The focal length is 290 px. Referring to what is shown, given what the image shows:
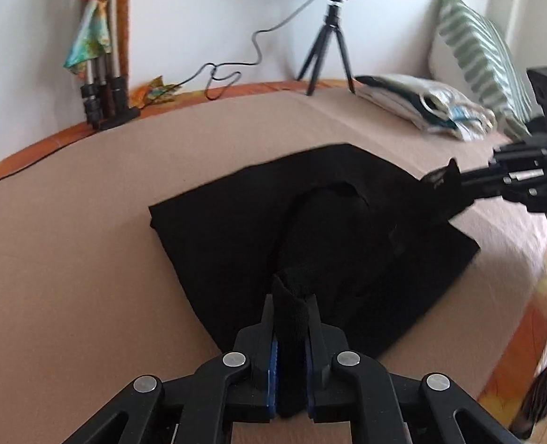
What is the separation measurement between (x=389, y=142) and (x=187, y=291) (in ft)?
1.16

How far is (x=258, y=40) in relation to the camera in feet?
1.70

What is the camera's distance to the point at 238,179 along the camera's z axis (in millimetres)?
273

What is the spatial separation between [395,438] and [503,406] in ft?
0.57

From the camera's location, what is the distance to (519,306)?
183 mm

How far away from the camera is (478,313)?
180 mm

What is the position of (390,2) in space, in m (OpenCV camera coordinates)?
(0.319, -0.626, 0.593)

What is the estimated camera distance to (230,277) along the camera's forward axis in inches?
7.55

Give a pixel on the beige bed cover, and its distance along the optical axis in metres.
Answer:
(61, 268), 0.195 metres

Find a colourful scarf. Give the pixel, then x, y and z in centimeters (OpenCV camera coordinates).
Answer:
[102, 47], at (-25.8, -26.0, 31.7)

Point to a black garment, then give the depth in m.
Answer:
[319, 225], 0.215 m

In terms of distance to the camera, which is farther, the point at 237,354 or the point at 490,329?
the point at 490,329

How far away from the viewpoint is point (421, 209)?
224 mm

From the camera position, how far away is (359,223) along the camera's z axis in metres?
0.22

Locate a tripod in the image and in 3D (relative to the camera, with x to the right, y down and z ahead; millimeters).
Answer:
[333, 10], at (112, -429, 460)

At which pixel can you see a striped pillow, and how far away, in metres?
[479, 52], 0.639 metres

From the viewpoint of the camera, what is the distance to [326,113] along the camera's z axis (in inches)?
18.00

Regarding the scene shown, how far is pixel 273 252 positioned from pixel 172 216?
0.09 meters

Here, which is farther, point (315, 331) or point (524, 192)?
point (524, 192)

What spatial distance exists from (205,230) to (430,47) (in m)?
1.05

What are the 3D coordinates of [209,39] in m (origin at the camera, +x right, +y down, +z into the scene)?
(-0.126, -0.349, 0.465)

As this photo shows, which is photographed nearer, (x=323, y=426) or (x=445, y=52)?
(x=323, y=426)
